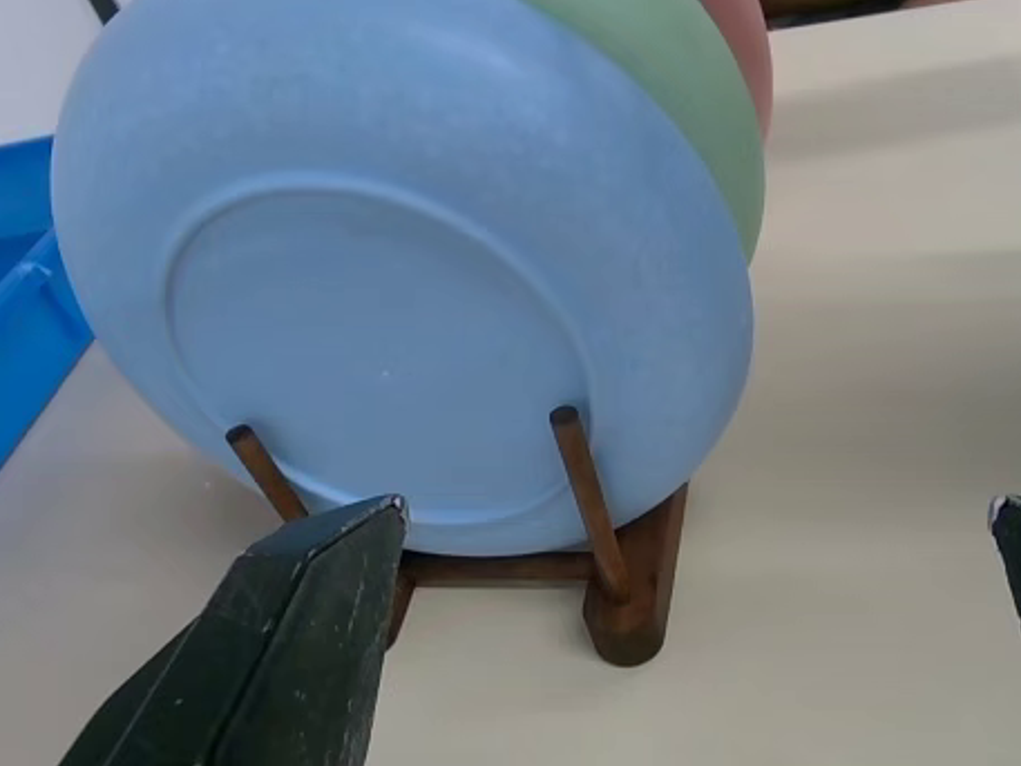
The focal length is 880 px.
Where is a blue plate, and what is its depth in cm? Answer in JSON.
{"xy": [374, 219], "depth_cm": 18.4}
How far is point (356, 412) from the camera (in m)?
0.231
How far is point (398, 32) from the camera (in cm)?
16.5
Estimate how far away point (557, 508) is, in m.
0.252
